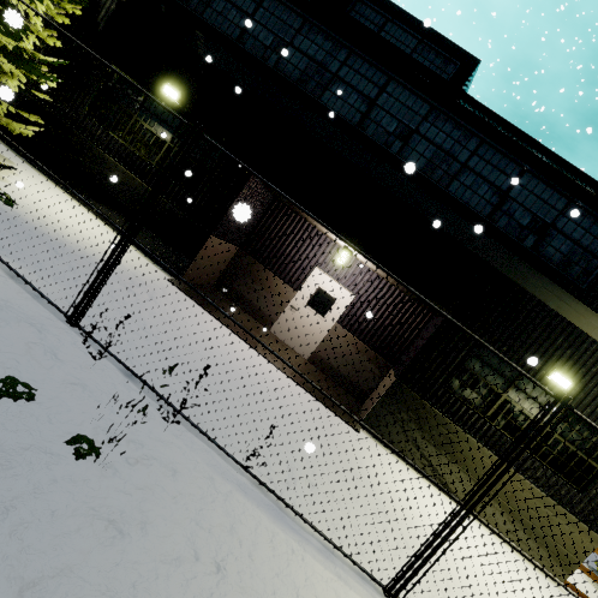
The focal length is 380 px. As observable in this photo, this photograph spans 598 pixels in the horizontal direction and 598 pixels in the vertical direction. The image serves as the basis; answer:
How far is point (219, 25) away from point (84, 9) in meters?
3.81

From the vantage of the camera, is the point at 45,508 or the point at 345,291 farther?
the point at 345,291

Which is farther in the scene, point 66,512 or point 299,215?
point 299,215

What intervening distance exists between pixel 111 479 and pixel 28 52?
29.7ft

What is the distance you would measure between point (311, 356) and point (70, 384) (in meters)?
8.04

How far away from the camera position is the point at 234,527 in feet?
12.4

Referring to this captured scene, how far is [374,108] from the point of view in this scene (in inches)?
381

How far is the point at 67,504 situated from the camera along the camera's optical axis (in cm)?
298

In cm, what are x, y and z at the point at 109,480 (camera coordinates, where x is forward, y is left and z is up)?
(341, 167, -163)

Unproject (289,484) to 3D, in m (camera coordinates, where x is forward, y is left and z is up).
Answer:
(5.12, 0.11, -2.56)

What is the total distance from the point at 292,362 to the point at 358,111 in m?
6.63

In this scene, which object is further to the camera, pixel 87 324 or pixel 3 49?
pixel 3 49

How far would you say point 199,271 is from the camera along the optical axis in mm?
11153

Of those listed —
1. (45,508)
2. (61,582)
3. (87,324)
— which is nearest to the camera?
(61,582)

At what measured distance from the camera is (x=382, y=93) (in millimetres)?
9657

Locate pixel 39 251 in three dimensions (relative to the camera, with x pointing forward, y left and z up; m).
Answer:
(6.79, 4.32, 0.76)

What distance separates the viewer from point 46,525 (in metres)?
2.75

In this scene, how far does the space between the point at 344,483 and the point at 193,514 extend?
3219 millimetres

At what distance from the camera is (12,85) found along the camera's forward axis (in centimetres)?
912

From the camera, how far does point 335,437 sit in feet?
25.3

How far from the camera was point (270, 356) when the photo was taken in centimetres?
978

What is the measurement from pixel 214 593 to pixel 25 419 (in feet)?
7.30

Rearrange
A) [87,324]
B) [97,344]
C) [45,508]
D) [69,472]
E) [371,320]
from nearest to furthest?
[45,508] < [69,472] < [97,344] < [87,324] < [371,320]
